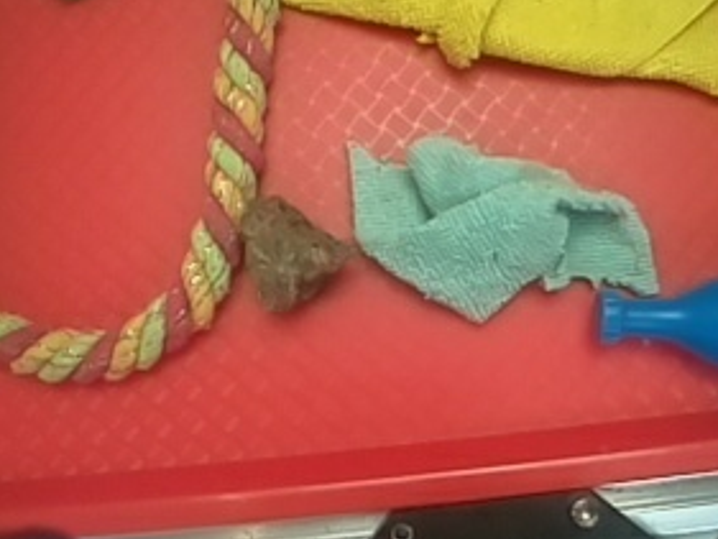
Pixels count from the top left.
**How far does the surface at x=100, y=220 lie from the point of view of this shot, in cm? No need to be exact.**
31

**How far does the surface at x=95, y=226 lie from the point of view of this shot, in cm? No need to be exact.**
31

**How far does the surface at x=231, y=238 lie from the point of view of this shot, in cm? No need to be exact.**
29

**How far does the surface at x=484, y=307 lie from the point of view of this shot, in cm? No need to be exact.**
29

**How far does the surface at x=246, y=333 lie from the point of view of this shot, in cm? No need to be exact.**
30

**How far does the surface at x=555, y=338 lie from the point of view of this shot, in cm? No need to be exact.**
29

